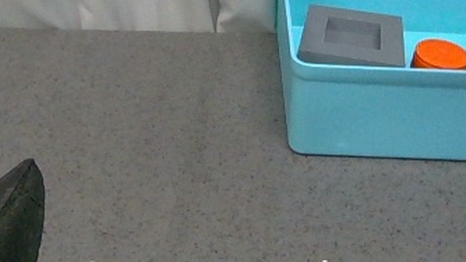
1. Can you confirm the box at (x=346, y=110) lies to the right of the end effector?
1. No 2. Yes
2. Yes
2. how much further does the gripper need to advance to be level with the box at (x=346, y=110)
1. 297 millimeters 2. 144 millimeters 3. 609 millimeters
1. 297 millimeters
